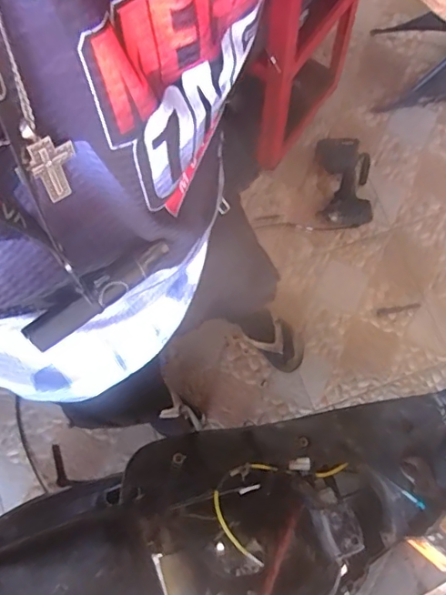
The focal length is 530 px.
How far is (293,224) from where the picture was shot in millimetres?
1508

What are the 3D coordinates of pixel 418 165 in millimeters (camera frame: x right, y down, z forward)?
(582, -388, 1579)

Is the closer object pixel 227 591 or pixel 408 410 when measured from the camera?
pixel 227 591

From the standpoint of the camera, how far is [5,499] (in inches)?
51.92

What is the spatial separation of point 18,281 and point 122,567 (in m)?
0.43

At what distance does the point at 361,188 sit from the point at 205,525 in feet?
3.44

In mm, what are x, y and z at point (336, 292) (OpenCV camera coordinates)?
(312, -10, 1436)

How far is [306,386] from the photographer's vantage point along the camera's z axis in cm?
135.2

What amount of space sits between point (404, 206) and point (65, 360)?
1.18m

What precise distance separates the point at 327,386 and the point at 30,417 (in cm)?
77.1

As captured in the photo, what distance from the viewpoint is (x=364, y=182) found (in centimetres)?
153.2

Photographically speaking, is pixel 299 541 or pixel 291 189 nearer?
pixel 299 541

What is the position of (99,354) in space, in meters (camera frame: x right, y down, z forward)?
(-0.140, 0.067, 0.616)

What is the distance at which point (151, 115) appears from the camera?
29.7 cm

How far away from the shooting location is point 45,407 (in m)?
1.37

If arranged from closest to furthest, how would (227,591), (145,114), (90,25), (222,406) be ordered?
(90,25) → (145,114) → (227,591) → (222,406)

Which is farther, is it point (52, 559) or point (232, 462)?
point (232, 462)

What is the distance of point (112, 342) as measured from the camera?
0.62 m

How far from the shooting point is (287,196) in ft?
5.03

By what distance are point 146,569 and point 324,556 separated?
31.6cm

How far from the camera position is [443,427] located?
1.08 metres

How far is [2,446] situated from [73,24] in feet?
4.34

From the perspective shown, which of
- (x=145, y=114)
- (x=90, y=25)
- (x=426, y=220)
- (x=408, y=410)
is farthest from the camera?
(x=426, y=220)
